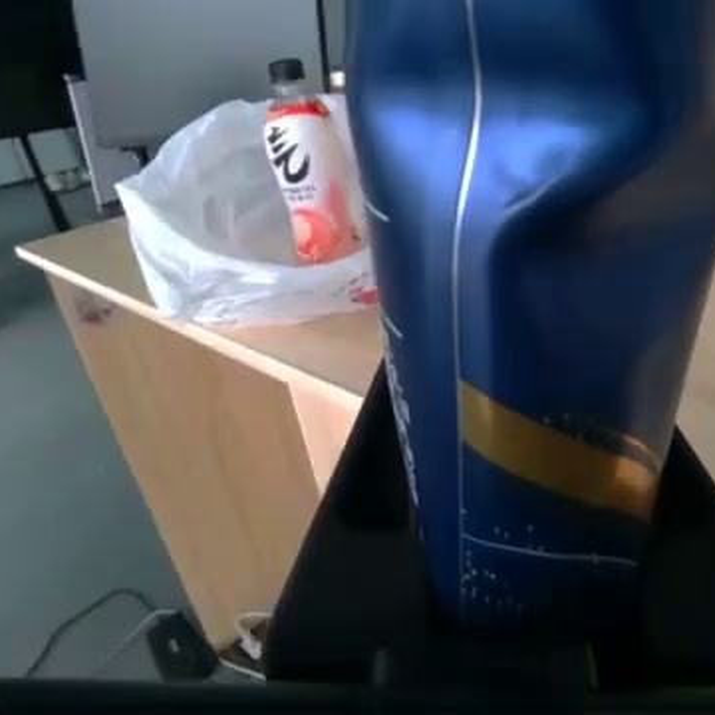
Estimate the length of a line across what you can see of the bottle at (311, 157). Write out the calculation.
True size ~ 6.5 cm
Endpoints: (274, 169), (342, 149)
Size in pixels = sqrt((342 - 274)**2 + (169 - 149)**2) = 71 px
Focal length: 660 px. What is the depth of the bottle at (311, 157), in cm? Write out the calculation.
Depth = focal length * true size / size in pixels = 660 * 6.5 / 71 = 60.4 cm
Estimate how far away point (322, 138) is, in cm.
57.6
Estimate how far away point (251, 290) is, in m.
0.47
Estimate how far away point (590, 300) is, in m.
0.05
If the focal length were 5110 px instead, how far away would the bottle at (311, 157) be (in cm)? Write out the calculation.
Depth = focal length * true size / size in pixels = 5110 * 6.5 / 71 = 467.8 cm
